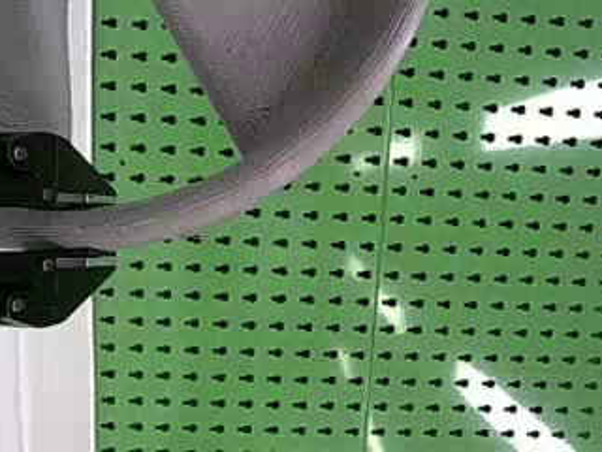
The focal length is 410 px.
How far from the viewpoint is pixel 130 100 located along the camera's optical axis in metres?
0.600

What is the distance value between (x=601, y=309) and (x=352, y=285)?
1.481ft

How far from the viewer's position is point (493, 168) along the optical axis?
690mm

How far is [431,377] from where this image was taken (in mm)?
734

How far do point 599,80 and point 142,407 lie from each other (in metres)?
0.926

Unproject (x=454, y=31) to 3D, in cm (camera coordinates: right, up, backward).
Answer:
(23.1, 29.5, -62.7)

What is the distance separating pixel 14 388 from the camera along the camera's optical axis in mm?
468

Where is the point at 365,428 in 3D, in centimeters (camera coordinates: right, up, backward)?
(11.4, -35.9, -72.2)

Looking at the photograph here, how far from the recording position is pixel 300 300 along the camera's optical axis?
711 mm

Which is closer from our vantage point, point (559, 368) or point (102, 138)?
point (102, 138)

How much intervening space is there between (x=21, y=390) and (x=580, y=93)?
2.961ft

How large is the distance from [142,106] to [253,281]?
33.3cm

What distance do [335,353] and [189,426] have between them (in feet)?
0.958

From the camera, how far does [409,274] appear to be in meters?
0.709

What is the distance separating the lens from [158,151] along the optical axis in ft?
2.063

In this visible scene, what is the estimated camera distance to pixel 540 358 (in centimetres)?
73.3

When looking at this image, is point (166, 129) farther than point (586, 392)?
No

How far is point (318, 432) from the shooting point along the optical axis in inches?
28.46

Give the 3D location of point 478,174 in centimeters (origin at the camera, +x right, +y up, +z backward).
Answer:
(29.5, 8.6, -69.3)

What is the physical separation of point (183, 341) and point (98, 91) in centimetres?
43.2

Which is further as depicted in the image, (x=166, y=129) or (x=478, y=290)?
(x=478, y=290)
